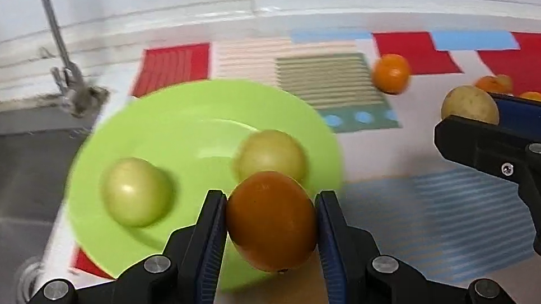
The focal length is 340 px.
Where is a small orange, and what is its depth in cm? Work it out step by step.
Location: (391, 74)
Endpoints: (386, 93), (396, 54)
Size in pixels = sqrt((396 - 386)**2 + (93 - 54)**2) = 40 px
Real size ~ 4.2 cm
Depth = focal length * real size / size in pixels = 340 * 4.2 / 40 = 35.7 cm
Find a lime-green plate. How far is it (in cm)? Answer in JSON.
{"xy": [189, 130], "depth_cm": 31.0}
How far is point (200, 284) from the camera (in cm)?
7.3
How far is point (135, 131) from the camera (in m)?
0.30
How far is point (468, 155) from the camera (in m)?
0.12
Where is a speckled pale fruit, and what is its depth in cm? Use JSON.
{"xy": [471, 102], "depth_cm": 13.0}
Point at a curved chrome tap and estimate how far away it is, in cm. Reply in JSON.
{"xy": [77, 92], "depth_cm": 35.3}
